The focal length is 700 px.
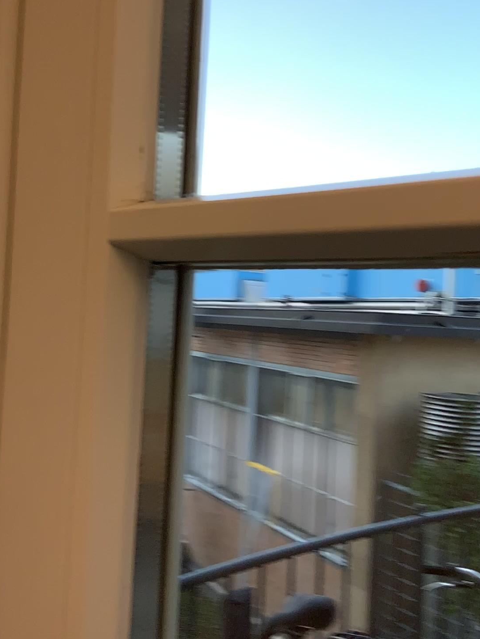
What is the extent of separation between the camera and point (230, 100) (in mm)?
821

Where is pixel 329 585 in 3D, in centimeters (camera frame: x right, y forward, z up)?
(13, 108, -40)

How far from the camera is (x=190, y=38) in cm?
39

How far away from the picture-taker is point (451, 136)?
1.38 m

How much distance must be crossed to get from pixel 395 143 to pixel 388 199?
0.98 metres

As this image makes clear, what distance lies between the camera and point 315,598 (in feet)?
3.28

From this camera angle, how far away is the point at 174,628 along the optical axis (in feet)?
1.33

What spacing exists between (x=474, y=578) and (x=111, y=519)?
1.31m

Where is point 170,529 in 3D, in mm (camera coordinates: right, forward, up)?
(-38, 393, -116)

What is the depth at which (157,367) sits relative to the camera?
0.38 meters

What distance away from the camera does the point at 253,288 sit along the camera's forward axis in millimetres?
858

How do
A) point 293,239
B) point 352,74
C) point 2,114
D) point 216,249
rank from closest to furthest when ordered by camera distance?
1. point 293,239
2. point 216,249
3. point 2,114
4. point 352,74

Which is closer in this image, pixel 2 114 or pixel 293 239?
pixel 293 239

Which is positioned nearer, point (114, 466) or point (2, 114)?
point (114, 466)

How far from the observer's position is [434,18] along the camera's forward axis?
1.29 m

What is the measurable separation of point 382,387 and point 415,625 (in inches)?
18.2

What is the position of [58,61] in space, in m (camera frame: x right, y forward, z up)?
(-0.10, 0.38, 0.14)

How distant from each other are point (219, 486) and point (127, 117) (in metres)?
0.55

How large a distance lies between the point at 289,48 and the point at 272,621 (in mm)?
735

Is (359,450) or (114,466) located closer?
(114,466)

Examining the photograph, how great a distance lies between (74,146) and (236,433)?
1.73 feet

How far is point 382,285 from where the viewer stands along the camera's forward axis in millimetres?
1230

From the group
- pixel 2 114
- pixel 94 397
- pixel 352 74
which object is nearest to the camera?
pixel 94 397
